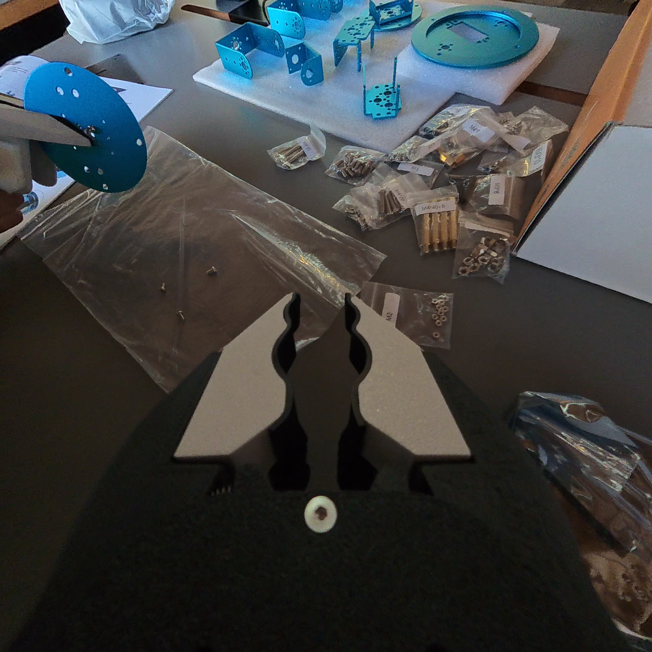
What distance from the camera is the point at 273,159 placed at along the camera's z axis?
26.6 cm

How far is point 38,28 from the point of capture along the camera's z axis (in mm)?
718

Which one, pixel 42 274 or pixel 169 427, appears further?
pixel 42 274

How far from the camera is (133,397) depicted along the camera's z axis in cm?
18.4

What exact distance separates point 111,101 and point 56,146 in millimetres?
59

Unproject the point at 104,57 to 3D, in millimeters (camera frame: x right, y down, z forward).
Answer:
(-352, -427, 434)

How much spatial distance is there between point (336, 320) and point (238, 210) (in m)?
0.147

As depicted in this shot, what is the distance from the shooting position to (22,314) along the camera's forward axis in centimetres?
23.0

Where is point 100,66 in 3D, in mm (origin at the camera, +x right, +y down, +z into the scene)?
(-346, -398, 420)

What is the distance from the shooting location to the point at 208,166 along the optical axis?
0.280 meters

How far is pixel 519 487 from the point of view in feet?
0.188

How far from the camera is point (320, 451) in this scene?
6.11 inches

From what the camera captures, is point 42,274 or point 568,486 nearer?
point 568,486

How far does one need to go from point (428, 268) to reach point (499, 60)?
0.230 meters

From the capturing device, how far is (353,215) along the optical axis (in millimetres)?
224

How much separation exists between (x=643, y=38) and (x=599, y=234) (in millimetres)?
94

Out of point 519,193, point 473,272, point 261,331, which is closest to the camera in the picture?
point 261,331

